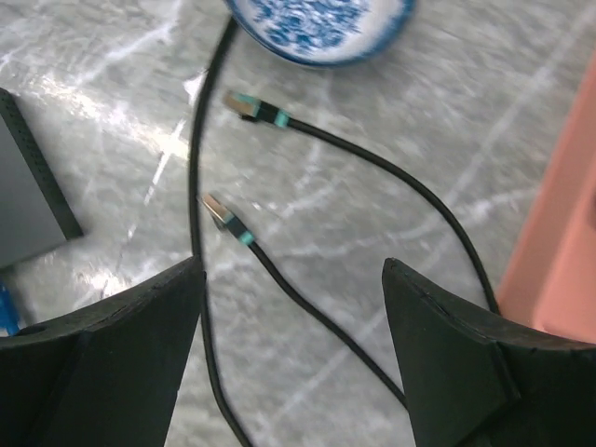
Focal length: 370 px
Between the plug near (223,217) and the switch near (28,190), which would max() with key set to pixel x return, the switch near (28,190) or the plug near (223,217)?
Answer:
the plug
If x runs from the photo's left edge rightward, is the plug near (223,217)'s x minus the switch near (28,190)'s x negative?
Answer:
no
